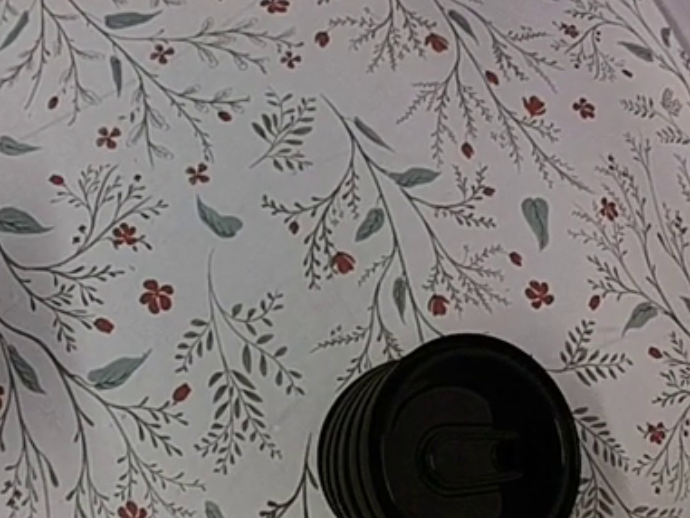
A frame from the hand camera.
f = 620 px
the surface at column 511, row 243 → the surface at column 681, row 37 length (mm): 289
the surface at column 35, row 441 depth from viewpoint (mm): 251
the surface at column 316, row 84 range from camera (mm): 346
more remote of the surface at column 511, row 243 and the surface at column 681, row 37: surface at column 681, row 37
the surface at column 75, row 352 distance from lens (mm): 269
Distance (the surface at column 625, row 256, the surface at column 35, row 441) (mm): 338
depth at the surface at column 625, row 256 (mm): 348
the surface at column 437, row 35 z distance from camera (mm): 378
